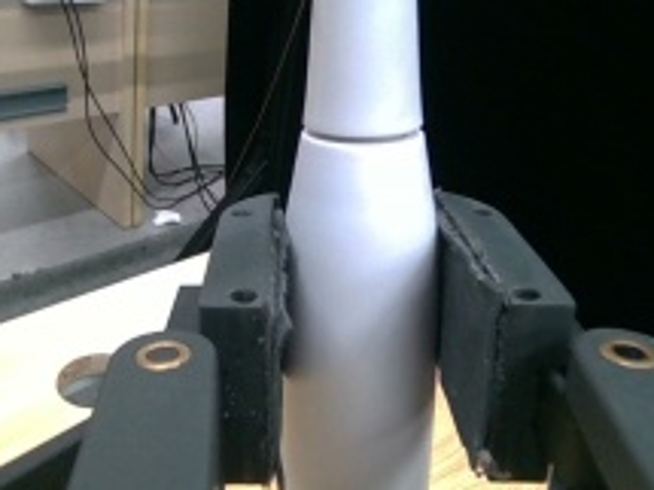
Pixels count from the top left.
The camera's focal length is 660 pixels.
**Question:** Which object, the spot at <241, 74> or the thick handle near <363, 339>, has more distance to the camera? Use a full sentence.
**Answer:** As for the spot at <241, 74> and the thick handle near <363, 339>, the farther away is the spot at <241, 74>.

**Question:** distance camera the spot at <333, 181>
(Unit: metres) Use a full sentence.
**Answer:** The estimated depth of the spot at <333, 181> from the camera is 0.090 metres.

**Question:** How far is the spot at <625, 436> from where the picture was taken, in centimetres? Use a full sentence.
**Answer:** The spot at <625, 436> is at a depth of 6.1 centimetres.

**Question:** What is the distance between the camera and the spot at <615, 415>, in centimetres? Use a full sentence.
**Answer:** Seen from the camera, the spot at <615, 415> lies at a depth of 6.3 centimetres.

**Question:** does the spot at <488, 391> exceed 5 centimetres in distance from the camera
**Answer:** yes

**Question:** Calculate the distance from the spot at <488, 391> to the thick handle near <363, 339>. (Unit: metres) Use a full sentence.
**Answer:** Measured point to point, the spot at <488, 391> and the thick handle near <363, 339> are 0.019 metres apart.

